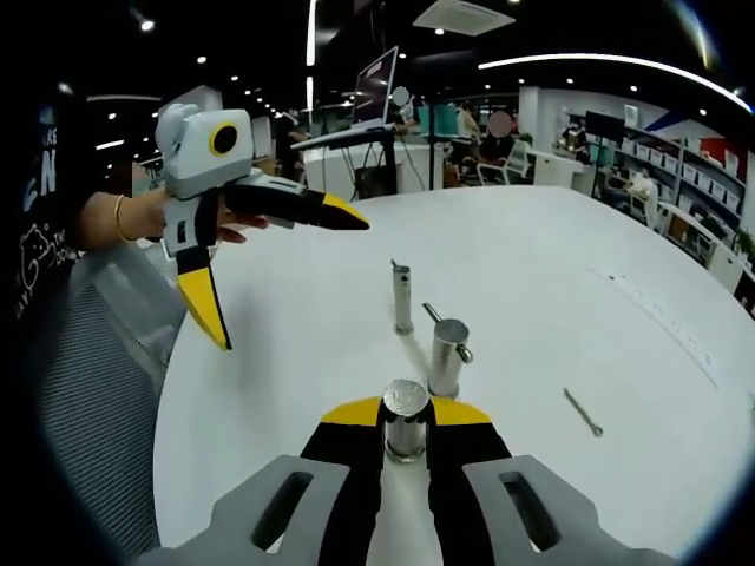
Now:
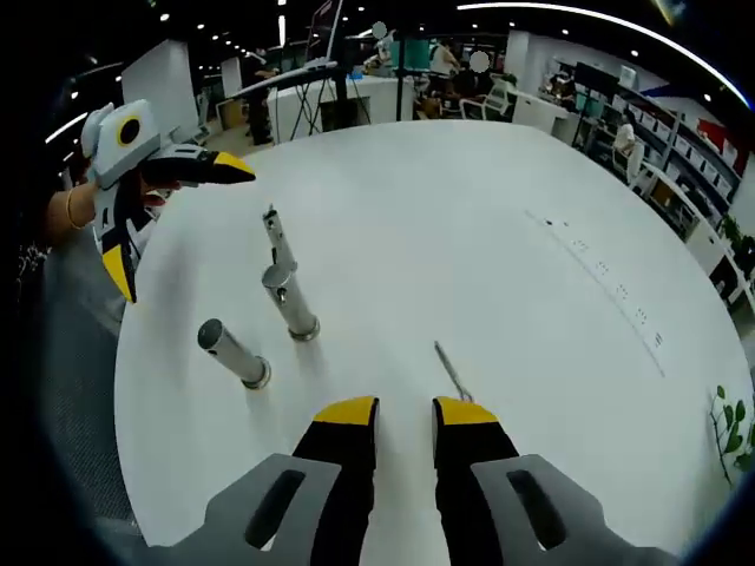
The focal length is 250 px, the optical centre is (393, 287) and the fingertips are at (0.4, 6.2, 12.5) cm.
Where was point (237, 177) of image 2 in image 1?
[346, 224]
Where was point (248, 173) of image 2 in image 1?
[361, 221]
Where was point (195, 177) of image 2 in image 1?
[292, 216]
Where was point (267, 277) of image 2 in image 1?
[439, 333]
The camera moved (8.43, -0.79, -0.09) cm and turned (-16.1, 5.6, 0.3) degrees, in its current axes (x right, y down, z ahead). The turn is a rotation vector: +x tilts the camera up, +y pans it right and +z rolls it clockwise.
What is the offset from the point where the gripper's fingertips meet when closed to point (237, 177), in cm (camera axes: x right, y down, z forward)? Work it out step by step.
In image 1: (346, 224)
Lens distortion: too large to triangulate
Depth by eye ≈ 18.2 cm
Right of the camera ≈ -14.5 cm
Down from the camera ≈ -10.3 cm
From the fingertips = (right, down, depth) − fingertips = (-14.5, -10.3, 18.2) − (0.4, 6.2, 12.5) = (-14.9, -16.5, 5.7) cm
Between the fingers? no
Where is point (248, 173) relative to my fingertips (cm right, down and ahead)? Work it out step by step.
In image 1: (361, 221)
Lens distortion: too large to triangulate
Depth by eye ≈ 18.5 cm
Right of the camera ≈ -13.5 cm
Down from the camera ≈ -10.6 cm
From the fingertips = (right, down, depth) − fingertips = (-13.5, -10.6, 18.5) − (0.4, 6.2, 12.5) = (-13.9, -16.8, 6.0) cm
Between the fingers? no
